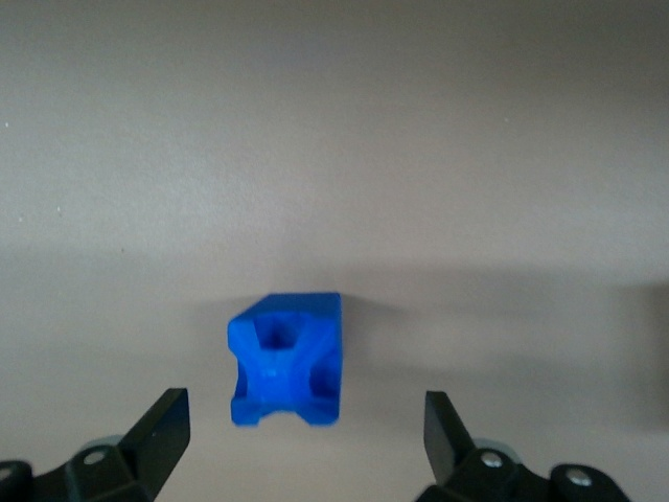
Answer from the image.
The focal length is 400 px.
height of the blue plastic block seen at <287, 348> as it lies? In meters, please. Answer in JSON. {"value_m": 0.087}
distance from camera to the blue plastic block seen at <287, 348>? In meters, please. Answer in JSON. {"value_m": 0.163}
